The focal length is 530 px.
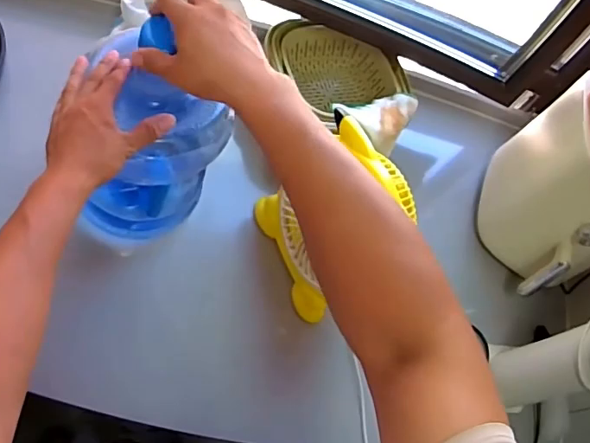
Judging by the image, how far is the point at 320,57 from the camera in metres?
0.951

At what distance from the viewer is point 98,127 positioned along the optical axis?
1.541ft

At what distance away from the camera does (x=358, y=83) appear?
96.6 centimetres

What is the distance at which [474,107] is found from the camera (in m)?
1.122

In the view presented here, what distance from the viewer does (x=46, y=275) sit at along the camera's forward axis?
1.288ft

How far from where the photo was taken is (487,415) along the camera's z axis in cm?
33.8

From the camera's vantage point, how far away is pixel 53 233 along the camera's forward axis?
1.315ft

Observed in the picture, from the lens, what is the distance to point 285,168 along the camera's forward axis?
421 mm
